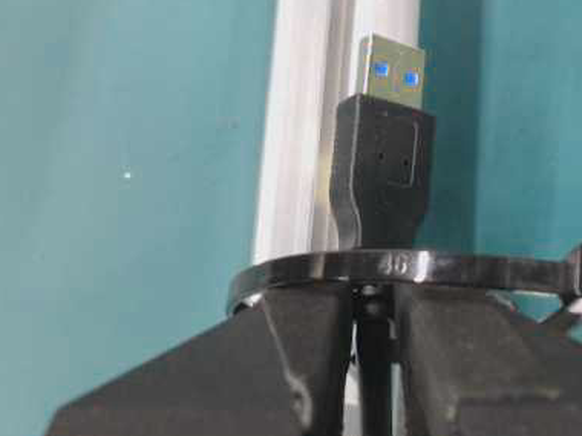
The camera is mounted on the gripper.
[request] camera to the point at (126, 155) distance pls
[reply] 8.8 inches.
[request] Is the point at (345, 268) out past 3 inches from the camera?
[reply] Yep.
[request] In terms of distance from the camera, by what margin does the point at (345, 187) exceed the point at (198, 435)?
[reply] 3.4 inches.
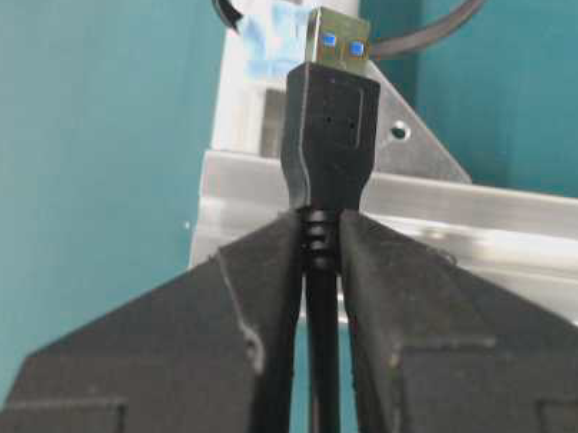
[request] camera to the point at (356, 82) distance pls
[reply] 6.6 inches.
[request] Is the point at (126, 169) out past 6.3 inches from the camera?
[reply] Yep.
